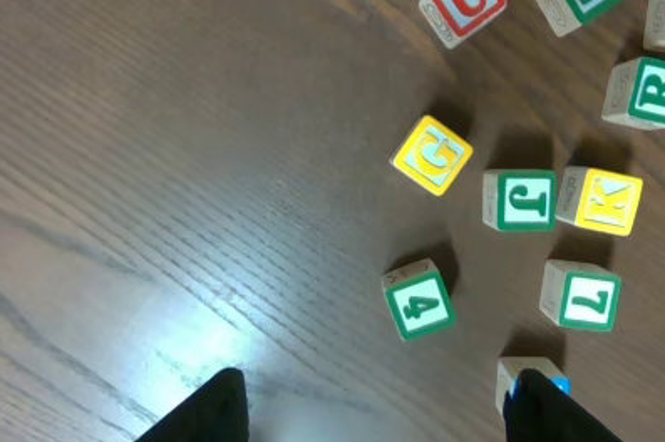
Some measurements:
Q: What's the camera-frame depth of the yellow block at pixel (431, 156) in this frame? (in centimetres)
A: 26.8 cm.
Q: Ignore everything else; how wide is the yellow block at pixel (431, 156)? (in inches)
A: 1.2 in.
